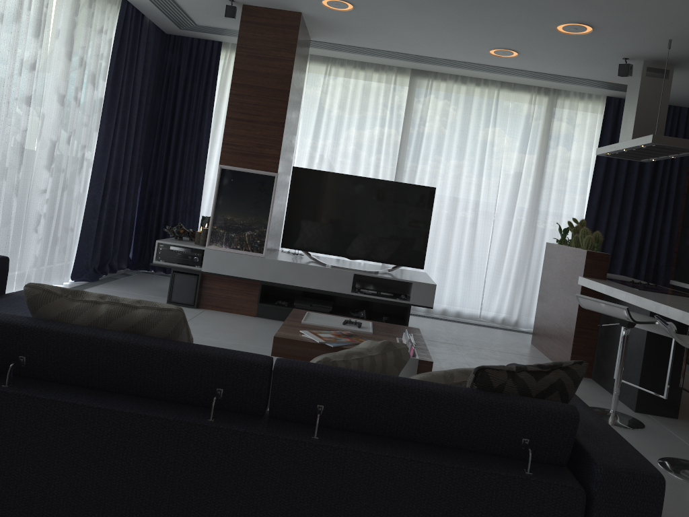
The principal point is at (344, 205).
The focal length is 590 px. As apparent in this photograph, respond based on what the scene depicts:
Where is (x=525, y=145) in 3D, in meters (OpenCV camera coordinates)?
(1.90, -0.63, 6.25)

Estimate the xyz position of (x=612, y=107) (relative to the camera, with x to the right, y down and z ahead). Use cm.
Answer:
(279, -102, 619)

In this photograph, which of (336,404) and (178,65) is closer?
(336,404)

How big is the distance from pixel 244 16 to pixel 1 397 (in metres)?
3.97

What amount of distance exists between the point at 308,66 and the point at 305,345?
4.11 meters

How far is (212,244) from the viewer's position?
16.1ft

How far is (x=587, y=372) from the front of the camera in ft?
14.9

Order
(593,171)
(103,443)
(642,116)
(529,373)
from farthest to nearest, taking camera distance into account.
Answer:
1. (593,171)
2. (642,116)
3. (529,373)
4. (103,443)

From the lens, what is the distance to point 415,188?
503 centimetres

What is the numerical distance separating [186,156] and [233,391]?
16.6ft

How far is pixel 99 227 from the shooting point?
5.57 m

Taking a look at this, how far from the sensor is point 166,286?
5696mm

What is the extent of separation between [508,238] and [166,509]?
524 cm

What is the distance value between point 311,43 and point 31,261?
3168 millimetres

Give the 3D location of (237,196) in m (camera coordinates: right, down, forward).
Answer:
(-0.88, -0.08, 4.92)

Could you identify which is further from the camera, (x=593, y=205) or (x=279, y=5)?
(x=593, y=205)

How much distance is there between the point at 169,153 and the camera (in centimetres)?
645

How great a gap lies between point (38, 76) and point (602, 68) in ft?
15.0

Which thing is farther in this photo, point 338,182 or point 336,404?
point 338,182

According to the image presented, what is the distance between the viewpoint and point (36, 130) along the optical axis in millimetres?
4313

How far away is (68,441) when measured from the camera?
60.3 inches

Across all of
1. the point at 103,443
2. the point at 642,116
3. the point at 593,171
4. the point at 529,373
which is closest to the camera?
the point at 103,443

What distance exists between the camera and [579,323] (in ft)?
14.9
